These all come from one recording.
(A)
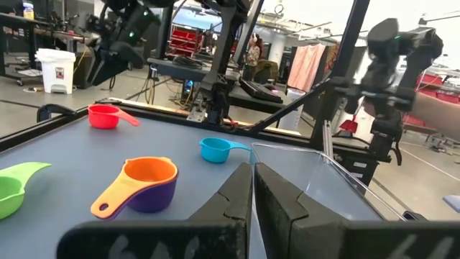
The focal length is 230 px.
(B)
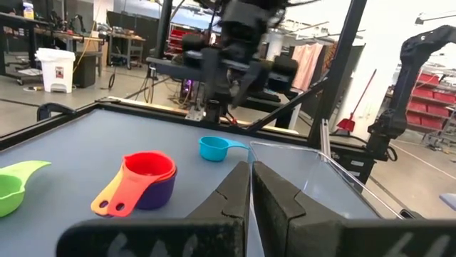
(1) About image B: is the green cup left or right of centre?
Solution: Left
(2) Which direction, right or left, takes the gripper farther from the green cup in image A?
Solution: Right
